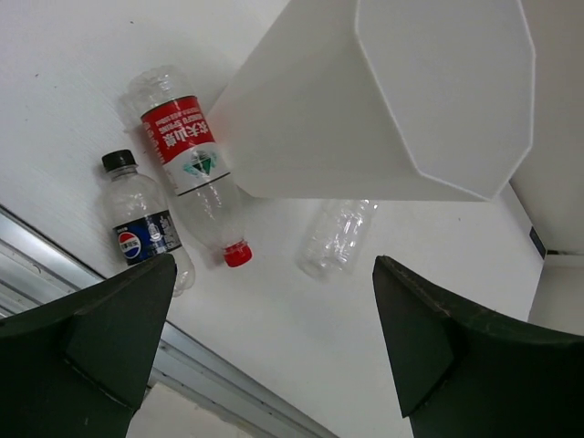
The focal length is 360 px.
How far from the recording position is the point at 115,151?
38.2cm

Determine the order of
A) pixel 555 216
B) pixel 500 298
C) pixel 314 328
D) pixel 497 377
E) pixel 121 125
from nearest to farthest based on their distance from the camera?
pixel 497 377 < pixel 121 125 < pixel 314 328 < pixel 500 298 < pixel 555 216

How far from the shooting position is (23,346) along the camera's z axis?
6.5 cm

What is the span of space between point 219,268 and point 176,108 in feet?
0.637

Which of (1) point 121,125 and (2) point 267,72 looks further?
(1) point 121,125

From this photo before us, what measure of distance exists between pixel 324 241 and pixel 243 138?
0.240 m

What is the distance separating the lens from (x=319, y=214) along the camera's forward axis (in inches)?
21.09

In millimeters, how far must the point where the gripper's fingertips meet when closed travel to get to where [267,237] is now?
336

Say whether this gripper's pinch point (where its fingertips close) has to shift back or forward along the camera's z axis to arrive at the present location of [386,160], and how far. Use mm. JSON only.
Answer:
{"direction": "forward", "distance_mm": 73}

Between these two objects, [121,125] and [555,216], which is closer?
[121,125]

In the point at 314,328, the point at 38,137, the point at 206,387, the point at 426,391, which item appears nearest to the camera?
the point at 426,391

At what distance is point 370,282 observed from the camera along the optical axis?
587 mm

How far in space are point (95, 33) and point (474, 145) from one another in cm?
39.4

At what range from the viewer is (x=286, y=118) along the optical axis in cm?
27.4

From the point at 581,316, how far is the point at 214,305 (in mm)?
947

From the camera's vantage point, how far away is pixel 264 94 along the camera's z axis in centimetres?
29.1

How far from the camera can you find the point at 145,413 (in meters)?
0.384

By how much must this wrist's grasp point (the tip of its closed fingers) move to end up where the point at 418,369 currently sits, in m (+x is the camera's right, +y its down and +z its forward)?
(0.042, 0.024, -0.050)

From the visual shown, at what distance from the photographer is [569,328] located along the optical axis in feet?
2.897

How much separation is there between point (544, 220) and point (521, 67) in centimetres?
77.3

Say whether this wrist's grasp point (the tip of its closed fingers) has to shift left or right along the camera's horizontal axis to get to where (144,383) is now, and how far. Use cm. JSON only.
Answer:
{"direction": "left", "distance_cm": 4.3}

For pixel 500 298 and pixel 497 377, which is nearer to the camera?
pixel 497 377

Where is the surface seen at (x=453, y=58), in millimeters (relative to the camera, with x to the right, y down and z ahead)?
(157, -153, 333)

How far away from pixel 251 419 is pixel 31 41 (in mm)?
490

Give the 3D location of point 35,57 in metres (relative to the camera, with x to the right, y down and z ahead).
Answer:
(-0.244, -0.160, 0.345)

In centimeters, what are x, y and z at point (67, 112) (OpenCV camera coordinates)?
(-22.0, -11.1, 35.8)

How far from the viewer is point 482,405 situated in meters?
0.069
